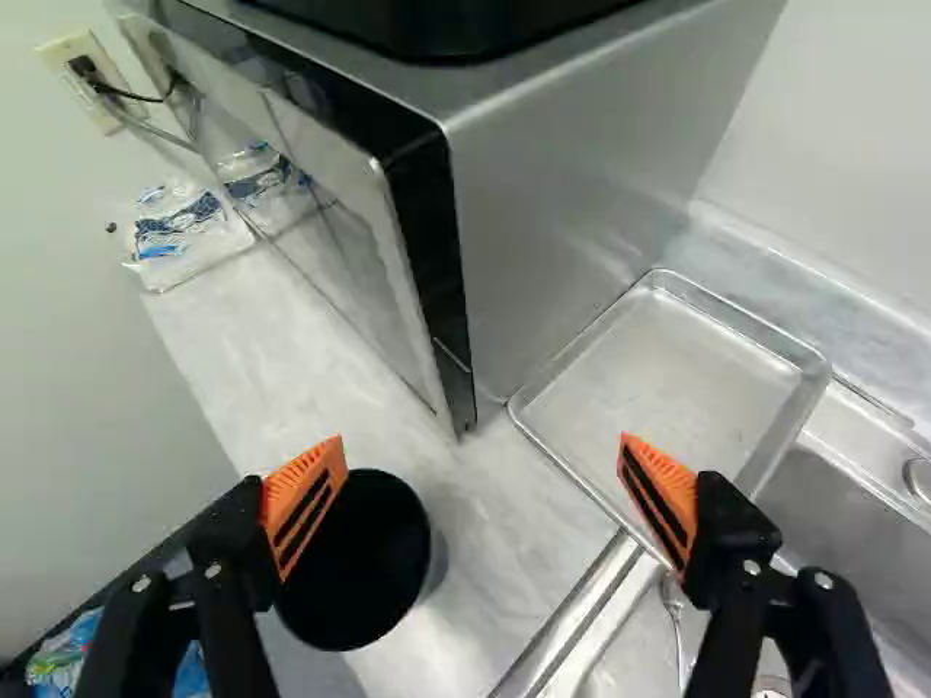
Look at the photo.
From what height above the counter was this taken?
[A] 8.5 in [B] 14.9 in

B

